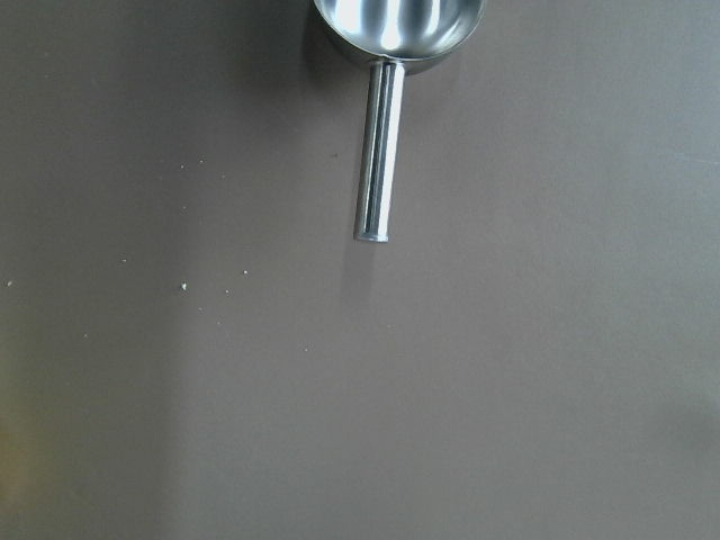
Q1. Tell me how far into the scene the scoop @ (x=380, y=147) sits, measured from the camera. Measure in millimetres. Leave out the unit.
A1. 267

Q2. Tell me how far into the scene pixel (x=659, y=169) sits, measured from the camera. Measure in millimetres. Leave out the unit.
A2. 343

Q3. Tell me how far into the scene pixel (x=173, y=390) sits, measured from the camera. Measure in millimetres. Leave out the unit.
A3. 317

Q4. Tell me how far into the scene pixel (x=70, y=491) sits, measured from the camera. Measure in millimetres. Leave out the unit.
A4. 315

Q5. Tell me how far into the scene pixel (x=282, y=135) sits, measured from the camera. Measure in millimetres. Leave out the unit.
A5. 310

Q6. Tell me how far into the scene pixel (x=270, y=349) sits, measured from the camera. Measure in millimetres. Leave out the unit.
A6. 322

